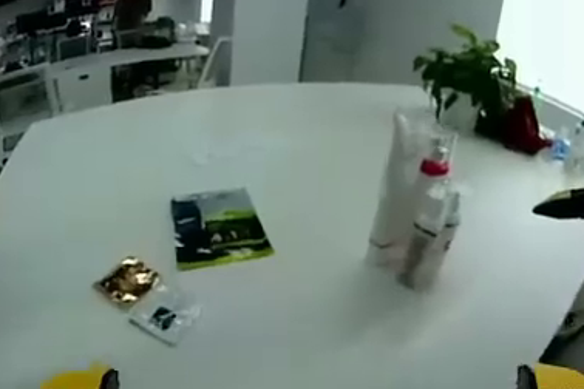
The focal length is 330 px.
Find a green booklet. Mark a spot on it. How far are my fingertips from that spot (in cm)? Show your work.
Where the fingertips would meet: at (312, 348), depth ~ 12.4 cm
Green booklet: at (220, 227), depth ~ 42.2 cm
Ahead = object depth - fingertip depth = 42.2 - 12.4 = 29.8 cm
Right of the fingertips ~ -12.9 cm
Down from the fingertips ~ -4.3 cm
Straight-line distance = sqrt(ahead**2 + right**2 + down**2) = sqrt(29.8**2 + (-12.9)**2 + (-4.3)**2) = 32.8 cm
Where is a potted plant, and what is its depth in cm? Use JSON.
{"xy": [473, 76], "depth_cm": 88.4}
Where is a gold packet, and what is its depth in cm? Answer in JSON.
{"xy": [129, 280], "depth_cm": 32.3}
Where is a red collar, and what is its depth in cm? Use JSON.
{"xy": [434, 167], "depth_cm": 35.3}
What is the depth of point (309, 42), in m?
3.62
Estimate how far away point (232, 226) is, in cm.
42.8
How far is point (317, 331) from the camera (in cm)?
31.0
